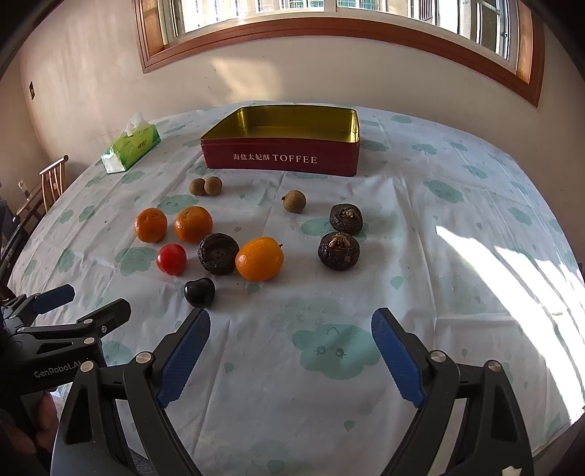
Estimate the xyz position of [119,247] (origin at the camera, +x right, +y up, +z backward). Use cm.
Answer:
(-22.6, 0.2, -23.3)

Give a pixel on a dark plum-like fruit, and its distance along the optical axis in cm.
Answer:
[199, 292], 17.1 cm

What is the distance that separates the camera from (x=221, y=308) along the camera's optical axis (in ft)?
0.59

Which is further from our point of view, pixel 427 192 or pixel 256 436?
pixel 427 192

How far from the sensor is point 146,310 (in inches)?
7.00

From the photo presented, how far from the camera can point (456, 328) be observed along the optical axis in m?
0.15

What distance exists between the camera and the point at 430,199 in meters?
0.26

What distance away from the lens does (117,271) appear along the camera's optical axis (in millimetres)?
207

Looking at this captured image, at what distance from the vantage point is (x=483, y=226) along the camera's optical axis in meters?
0.23

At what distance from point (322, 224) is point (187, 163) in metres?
0.27

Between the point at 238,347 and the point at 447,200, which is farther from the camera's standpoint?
the point at 447,200

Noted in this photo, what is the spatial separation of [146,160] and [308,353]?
19.11 inches

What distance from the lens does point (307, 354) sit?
0.504 feet

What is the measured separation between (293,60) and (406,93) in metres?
0.36

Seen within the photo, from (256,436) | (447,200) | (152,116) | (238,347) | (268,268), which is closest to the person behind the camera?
(256,436)

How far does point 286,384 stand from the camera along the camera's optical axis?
0.460 feet

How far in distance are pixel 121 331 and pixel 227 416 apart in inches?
5.17

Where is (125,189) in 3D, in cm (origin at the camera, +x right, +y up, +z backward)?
(-31.0, 11.1, -32.6)

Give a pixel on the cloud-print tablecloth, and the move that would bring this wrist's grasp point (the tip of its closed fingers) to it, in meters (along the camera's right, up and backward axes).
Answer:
(457, 293), offset (0.158, -0.006, -0.041)
